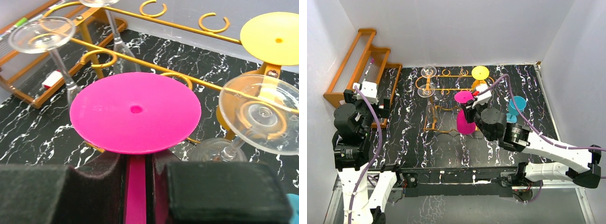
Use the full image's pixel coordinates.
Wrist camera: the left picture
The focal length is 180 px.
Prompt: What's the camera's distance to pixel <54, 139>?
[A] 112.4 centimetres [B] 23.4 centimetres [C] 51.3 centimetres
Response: C

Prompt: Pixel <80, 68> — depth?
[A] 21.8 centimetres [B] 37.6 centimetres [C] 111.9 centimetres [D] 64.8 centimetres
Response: D

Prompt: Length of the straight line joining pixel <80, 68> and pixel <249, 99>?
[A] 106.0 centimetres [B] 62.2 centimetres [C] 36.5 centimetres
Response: B

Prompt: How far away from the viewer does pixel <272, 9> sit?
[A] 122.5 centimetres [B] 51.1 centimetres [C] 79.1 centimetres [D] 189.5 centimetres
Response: B

